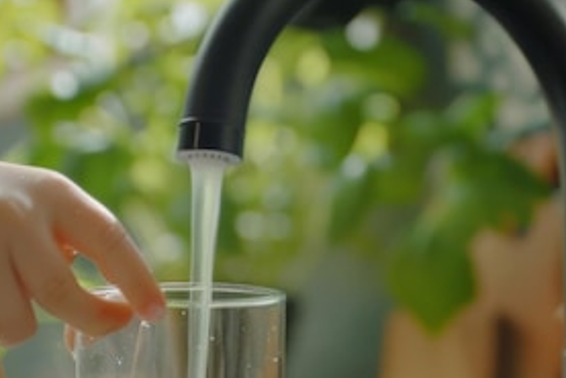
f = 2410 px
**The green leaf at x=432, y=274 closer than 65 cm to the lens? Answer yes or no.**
no

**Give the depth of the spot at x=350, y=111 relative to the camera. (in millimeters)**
1447 mm

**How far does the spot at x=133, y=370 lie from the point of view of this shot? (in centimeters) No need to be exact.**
88 cm

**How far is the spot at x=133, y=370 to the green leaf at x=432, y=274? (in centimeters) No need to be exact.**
49 cm

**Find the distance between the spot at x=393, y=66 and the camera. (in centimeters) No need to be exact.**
147 cm

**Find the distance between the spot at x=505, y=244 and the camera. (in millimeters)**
1391 mm

